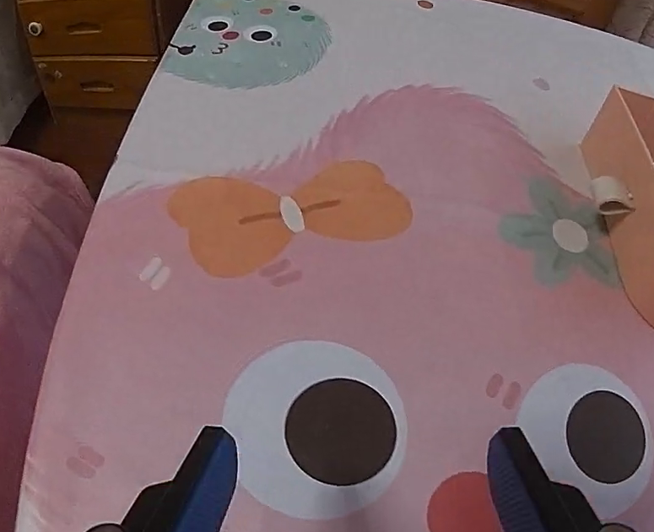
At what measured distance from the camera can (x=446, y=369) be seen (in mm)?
202

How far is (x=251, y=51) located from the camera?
0.309 m

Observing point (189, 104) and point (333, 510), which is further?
point (189, 104)

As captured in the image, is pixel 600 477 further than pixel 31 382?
No

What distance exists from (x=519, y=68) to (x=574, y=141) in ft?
0.242

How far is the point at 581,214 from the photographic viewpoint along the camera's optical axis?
25.5cm

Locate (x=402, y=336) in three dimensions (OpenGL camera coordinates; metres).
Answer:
(0.031, -0.029, -0.209)

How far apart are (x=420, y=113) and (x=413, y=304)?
126 mm

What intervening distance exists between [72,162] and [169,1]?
429 millimetres

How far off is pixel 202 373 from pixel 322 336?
50 mm

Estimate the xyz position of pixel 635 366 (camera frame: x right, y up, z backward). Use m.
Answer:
(0.142, -0.046, -0.206)

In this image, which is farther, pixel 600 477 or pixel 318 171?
pixel 318 171

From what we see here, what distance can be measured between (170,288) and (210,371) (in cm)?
4.2

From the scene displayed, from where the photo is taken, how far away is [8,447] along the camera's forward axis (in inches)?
14.38

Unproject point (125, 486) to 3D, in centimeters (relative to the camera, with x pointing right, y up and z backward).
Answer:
(-7.5, -7.9, -16.8)

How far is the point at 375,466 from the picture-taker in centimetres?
17.9

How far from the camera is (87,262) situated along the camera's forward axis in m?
0.218

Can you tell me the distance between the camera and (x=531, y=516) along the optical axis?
84 mm

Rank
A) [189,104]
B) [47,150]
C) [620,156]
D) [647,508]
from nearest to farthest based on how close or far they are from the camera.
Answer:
[647,508], [620,156], [189,104], [47,150]

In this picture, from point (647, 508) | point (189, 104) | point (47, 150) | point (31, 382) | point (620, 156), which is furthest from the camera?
point (47, 150)

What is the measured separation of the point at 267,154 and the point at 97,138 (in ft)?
3.407

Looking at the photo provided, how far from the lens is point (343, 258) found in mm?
227

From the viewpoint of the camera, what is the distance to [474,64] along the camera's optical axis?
322 mm
